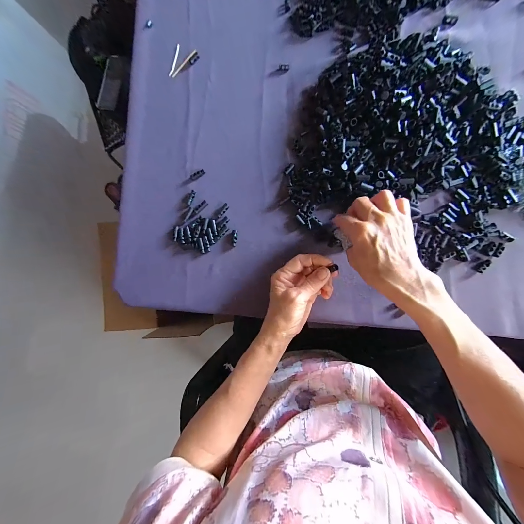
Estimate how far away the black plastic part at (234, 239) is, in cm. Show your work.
Endpoints: (234, 229), (234, 247)
Real span ≈ 2.7 cm
Apparent span = 247 − 229 = 18 px
Focal length ≈ 230 px
Depth = focal length × real span / apparent span = 230 × 2.7 / 18 = 34.5 cm
